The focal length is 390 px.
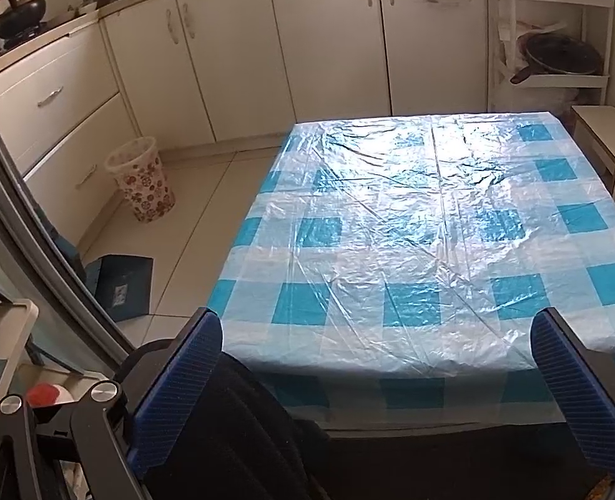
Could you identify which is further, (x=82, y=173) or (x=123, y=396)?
(x=82, y=173)

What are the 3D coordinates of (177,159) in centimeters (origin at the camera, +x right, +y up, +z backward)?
(-60.0, 38.8, -163.7)

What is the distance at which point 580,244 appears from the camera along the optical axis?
1.161ft

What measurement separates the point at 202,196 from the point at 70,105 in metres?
0.636

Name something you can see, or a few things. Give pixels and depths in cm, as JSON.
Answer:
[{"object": "patterned wastebasket", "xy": [141, 187], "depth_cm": 126.4}, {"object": "blue-and-white checked plastic cloth", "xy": [439, 235], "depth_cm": 42.4}]

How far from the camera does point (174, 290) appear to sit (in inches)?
42.57

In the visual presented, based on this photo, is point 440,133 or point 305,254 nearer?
point 305,254

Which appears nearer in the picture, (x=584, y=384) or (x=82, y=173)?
(x=584, y=384)

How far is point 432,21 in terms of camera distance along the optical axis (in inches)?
41.48

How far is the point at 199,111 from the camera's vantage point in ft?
4.775

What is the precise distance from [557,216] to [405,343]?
255 mm

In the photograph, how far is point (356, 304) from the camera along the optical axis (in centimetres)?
37.8

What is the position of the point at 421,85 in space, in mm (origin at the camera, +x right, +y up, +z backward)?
(391, 581, -1227)

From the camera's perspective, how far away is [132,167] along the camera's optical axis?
120.5 cm

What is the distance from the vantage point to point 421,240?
425 millimetres

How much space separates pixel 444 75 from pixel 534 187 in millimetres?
925

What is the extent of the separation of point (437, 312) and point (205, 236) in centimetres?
100.0

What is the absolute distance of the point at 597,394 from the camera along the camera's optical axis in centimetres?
6.4
